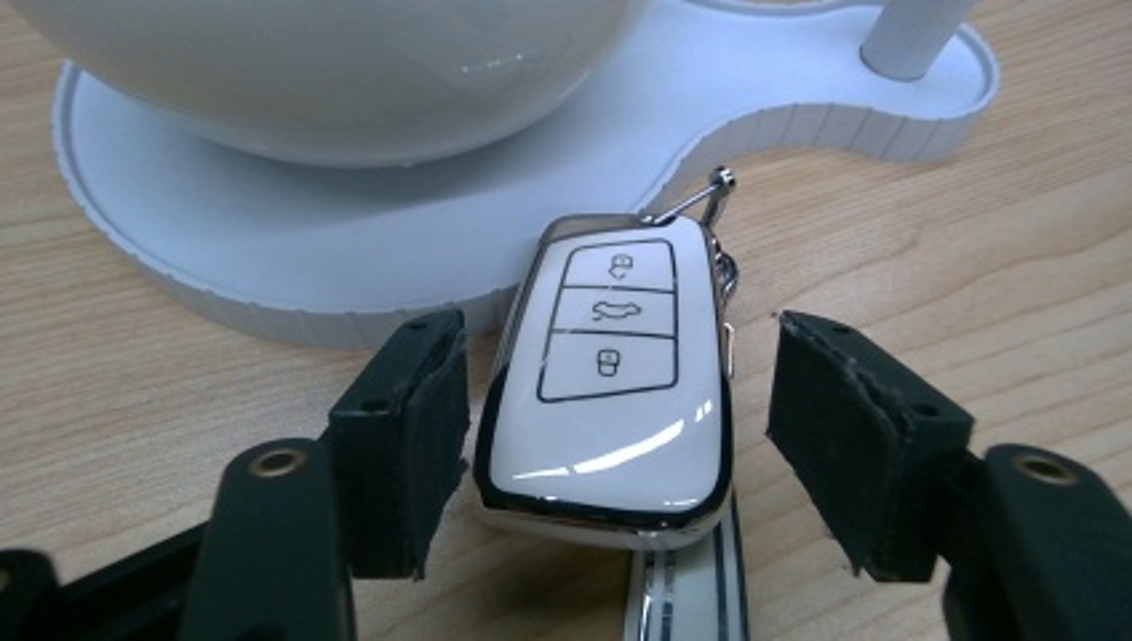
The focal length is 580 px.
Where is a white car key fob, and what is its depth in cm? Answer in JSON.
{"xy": [602, 447], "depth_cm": 8.9}
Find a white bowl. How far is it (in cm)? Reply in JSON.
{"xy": [340, 84], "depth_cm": 8.9}
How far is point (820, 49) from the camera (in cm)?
17.2
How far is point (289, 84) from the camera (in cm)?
8.8
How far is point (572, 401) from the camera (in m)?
0.09
